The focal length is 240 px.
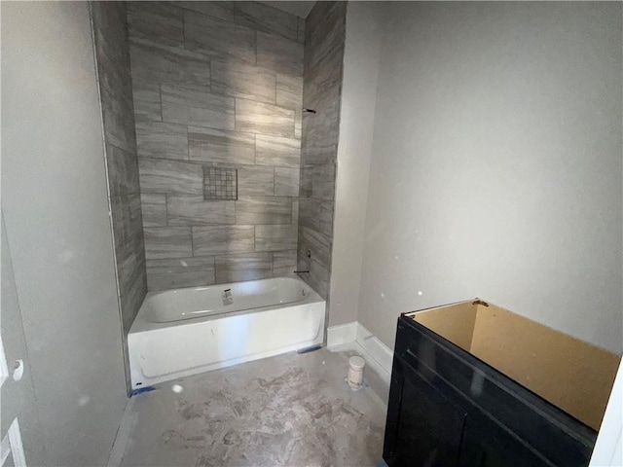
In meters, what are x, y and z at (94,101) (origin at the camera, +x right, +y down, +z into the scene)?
(-1.05, -0.64, 1.18)

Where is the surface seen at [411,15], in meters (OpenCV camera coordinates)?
(0.65, -1.42, 1.58)

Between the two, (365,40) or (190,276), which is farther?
(190,276)

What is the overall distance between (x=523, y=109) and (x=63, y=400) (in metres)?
2.08

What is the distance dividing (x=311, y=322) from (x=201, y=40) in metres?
2.60

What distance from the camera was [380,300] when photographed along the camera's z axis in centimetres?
194

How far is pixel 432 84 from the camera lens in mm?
1439

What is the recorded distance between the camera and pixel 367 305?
6.88 feet

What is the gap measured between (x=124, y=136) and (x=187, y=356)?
1.59 metres

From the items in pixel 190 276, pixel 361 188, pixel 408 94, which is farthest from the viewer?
pixel 190 276

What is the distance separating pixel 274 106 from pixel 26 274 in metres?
2.20

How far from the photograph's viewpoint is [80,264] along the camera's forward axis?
100 centimetres

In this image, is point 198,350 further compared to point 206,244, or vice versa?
point 206,244

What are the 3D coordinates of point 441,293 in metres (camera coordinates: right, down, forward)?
(0.77, 0.35, 1.44)

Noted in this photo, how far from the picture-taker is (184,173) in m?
2.19

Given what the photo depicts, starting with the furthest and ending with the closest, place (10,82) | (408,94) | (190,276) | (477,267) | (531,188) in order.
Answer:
(190,276) > (408,94) > (477,267) > (531,188) > (10,82)

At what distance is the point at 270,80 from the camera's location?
7.59 ft

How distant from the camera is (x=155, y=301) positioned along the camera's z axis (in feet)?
6.95

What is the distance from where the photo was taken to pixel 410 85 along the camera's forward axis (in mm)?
1595

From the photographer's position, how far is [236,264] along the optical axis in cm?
251

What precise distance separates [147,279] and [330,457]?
1.98 m

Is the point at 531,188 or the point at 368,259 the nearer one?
the point at 531,188

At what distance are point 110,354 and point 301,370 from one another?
1.23m
